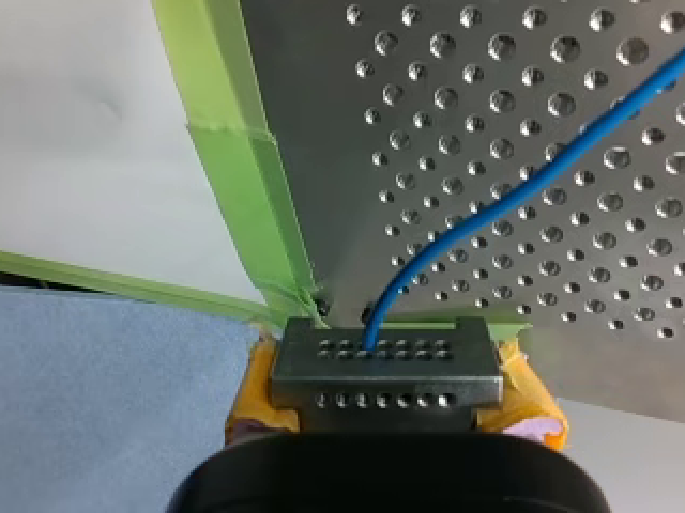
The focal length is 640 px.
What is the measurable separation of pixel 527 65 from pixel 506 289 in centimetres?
11.8

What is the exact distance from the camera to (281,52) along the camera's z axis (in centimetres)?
25.0

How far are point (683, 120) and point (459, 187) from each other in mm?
87

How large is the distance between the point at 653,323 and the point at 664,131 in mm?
100

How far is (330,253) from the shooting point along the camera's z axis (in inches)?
12.82

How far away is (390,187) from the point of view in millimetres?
277

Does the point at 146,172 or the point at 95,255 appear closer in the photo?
the point at 146,172

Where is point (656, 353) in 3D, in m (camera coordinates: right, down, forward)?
(0.144, 0.045, 0.289)

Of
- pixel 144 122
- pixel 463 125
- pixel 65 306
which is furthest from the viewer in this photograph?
pixel 65 306

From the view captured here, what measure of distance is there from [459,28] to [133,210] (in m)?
0.22

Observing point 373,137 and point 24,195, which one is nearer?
point 373,137

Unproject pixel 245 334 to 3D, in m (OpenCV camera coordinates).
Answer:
(-0.066, 0.053, 0.438)

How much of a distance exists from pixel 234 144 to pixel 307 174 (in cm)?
3.6

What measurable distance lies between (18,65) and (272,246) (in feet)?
0.48

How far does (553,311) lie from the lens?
29.5 cm

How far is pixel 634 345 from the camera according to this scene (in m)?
0.29

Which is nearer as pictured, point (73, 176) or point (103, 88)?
point (103, 88)

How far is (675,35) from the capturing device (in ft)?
0.62

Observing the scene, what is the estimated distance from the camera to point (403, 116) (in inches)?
9.79

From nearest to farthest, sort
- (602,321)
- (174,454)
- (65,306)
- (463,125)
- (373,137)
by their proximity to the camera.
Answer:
(463,125), (373,137), (602,321), (65,306), (174,454)

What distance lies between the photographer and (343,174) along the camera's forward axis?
0.28 m

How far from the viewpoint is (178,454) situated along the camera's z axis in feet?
1.73

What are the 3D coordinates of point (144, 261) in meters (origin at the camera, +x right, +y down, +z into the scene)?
(-0.122, 0.003, 0.407)
